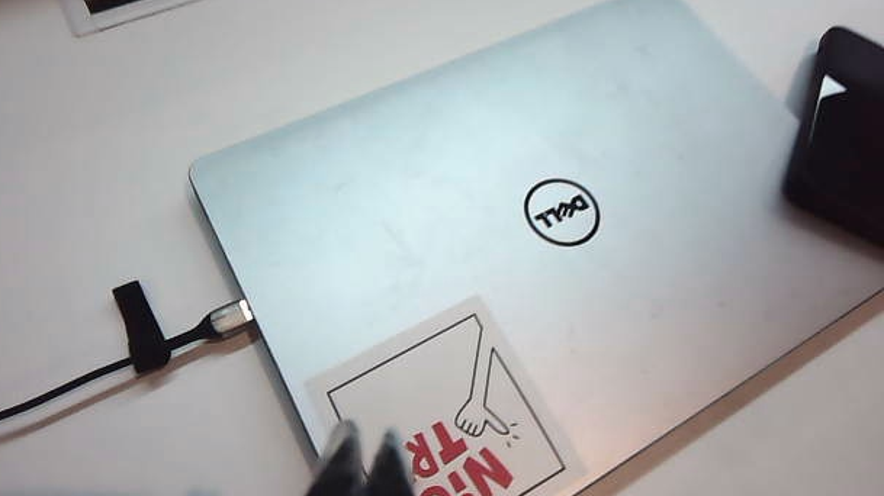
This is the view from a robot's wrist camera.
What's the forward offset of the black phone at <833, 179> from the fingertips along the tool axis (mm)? Looks like 252 millimeters.
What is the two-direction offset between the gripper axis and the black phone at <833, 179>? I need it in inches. The alignment correction needed for the black phone at <833, 179> in the gripper's frame is 8.7 inches to the right and 3.3 inches down.
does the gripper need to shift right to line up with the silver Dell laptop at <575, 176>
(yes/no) yes
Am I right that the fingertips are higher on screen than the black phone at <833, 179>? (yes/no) No.
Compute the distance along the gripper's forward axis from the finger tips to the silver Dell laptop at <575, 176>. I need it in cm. 25.2 centimeters more.
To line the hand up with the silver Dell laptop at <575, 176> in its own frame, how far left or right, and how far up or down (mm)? The gripper should go 84 millimeters to the right and 83 millimeters down.
